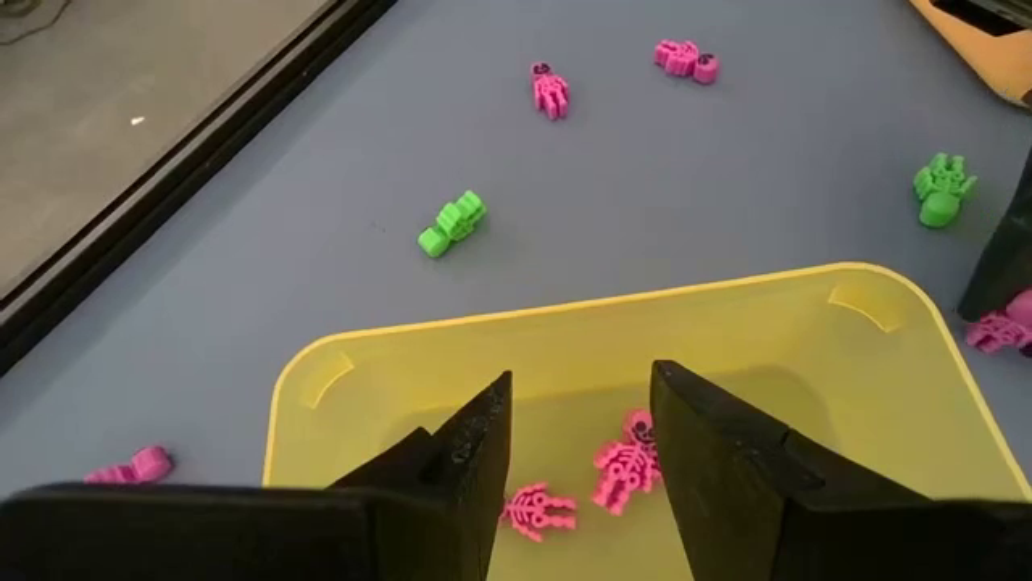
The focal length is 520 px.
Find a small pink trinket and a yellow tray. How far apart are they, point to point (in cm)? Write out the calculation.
Small pink trinket: pixel (524, 510), depth: about 17.8 cm
Yellow tray: pixel (823, 341), depth: about 17.4 cm
Offset across the image: about 11.6 cm
Depth offset = 17.8 - 17.4 = 0.4 cm
Straight-line distance = sqrt(offset across the image^2 + depth offset^2) = sqrt(11.6^2 + 0.4^2) = 11.6 cm
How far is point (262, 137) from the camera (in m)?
0.30
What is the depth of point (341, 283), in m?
0.24
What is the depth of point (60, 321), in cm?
25.5
